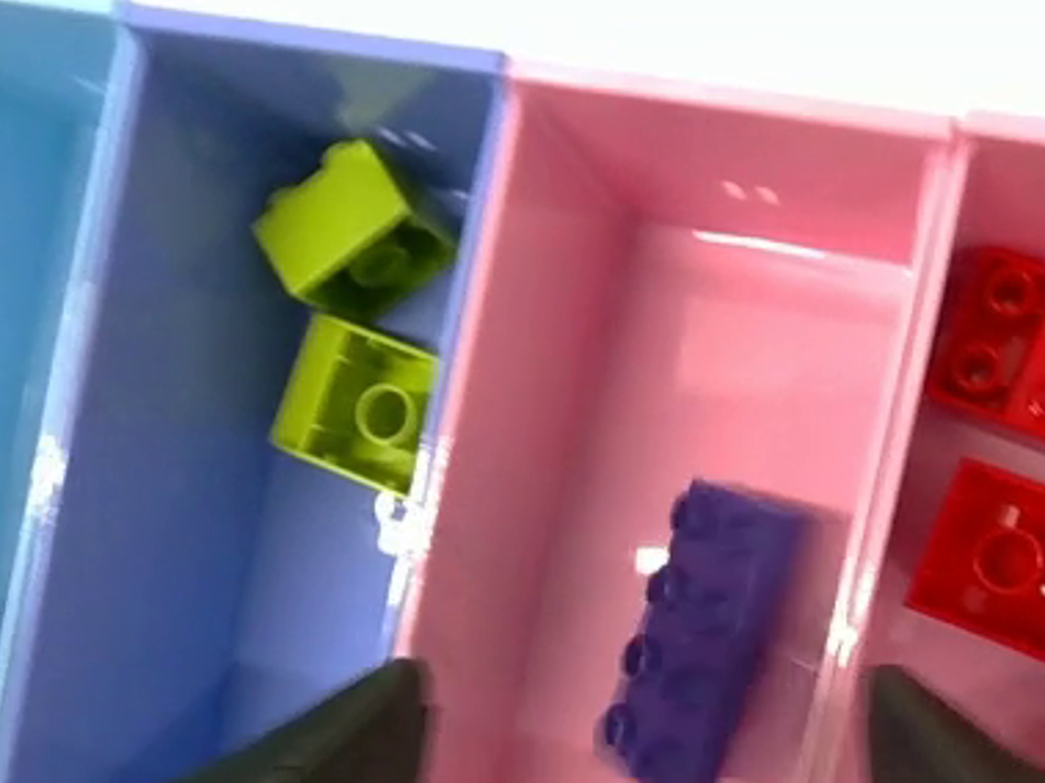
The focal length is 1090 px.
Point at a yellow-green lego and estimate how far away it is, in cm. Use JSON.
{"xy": [348, 241], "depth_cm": 22.7}
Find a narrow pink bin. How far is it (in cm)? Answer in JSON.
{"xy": [704, 301], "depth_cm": 24.5}
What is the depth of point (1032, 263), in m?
0.211
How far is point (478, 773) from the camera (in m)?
0.234
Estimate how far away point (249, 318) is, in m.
0.242
